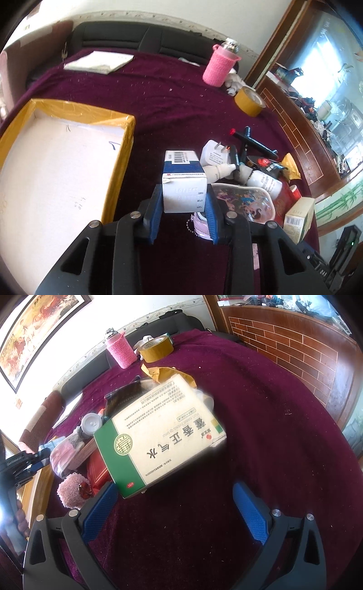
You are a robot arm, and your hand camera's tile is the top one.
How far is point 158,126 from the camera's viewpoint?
0.232 m

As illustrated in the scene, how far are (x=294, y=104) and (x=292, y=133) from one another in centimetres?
24.5

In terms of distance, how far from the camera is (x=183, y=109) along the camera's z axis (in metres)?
0.289

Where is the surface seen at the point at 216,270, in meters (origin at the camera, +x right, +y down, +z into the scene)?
(0.043, 0.148, 0.125)

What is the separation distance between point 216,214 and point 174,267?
0.339 feet

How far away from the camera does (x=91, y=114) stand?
0.164 metres

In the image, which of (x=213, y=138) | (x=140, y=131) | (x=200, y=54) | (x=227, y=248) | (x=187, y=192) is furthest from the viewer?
(x=200, y=54)

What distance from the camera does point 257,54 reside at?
1.251 metres

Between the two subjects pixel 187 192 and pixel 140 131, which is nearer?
pixel 187 192

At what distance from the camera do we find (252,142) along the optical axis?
0.266 metres

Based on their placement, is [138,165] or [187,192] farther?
[138,165]

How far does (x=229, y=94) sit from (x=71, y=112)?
458 mm

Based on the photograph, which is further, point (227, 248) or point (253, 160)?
point (253, 160)

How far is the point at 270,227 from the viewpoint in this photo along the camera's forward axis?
60mm

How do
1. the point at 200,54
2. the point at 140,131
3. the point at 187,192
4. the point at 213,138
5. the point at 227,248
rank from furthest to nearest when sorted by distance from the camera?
1. the point at 200,54
2. the point at 213,138
3. the point at 140,131
4. the point at 227,248
5. the point at 187,192

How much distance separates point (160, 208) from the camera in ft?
0.310

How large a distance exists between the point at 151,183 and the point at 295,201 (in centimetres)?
30.1

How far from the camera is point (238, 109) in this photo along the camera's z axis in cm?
39.6

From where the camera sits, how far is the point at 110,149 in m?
0.175

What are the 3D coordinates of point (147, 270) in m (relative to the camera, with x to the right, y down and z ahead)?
(-0.037, 0.126, 0.107)

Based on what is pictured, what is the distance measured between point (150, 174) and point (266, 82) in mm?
1427

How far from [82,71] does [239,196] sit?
464 mm

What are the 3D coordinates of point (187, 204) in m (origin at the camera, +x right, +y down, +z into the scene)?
(0.005, 0.043, 0.110)
